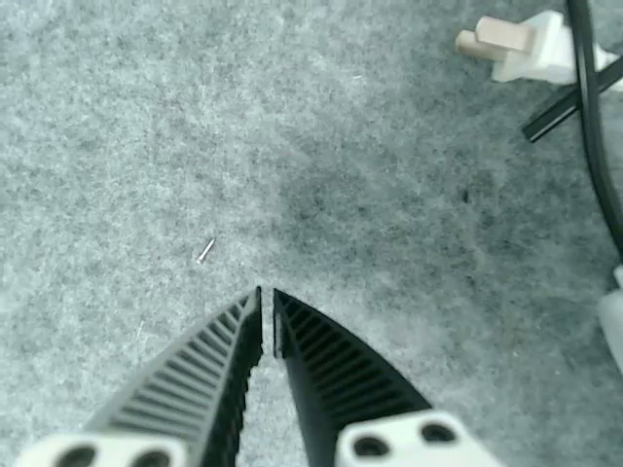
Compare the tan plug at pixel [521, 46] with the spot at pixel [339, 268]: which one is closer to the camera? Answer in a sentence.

Between the tan plug at pixel [521, 46] and the spot at pixel [339, 268], the lens is nearest to the tan plug at pixel [521, 46].

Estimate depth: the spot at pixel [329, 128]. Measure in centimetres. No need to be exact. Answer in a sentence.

The spot at pixel [329, 128] appears at a camera distance of 14 centimetres.

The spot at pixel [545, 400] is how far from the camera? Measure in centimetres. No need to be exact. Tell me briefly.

The depth of the spot at pixel [545, 400] is 14 centimetres.

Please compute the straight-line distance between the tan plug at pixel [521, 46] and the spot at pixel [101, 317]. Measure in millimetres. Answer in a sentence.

In the real scene, the tan plug at pixel [521, 46] and the spot at pixel [101, 317] are separated by 155 millimetres, point to point.

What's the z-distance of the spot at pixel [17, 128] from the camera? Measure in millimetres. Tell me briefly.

The depth of the spot at pixel [17, 128] is 148 millimetres.

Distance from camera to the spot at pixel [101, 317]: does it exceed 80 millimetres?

yes

